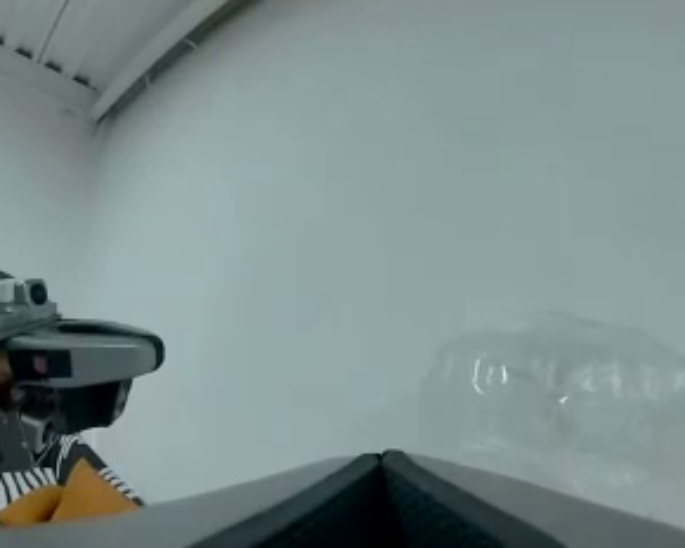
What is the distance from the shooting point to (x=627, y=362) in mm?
270

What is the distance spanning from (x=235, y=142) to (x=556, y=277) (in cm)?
98.9

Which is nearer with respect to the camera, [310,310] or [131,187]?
[310,310]

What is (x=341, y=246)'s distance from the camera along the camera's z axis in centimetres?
72.5

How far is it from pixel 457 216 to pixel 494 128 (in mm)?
179

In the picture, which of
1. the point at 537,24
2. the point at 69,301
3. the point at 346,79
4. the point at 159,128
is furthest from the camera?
the point at 69,301

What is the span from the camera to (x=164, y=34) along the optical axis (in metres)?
1.474

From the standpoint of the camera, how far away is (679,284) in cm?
35.7

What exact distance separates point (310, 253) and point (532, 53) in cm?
60.7

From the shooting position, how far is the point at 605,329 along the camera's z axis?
1.337 ft

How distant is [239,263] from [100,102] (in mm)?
2090

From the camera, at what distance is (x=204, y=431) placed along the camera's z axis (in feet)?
2.855

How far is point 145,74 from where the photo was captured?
6.023ft

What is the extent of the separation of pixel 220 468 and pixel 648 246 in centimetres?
98.9

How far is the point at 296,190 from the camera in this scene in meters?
0.852

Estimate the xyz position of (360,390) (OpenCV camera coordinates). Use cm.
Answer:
(3.0, 21.1, 62.3)

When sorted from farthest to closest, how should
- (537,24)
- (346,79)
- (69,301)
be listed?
(69,301) → (346,79) → (537,24)

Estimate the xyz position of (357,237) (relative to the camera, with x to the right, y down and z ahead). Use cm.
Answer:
(3.0, -7.3, 70.6)

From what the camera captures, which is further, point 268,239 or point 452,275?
point 268,239

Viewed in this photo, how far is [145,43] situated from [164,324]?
164.8 cm

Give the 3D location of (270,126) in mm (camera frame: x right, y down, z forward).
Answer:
(-211, -422, 989)

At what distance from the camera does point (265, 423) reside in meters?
0.743

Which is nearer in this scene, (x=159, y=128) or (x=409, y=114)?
(x=409, y=114)
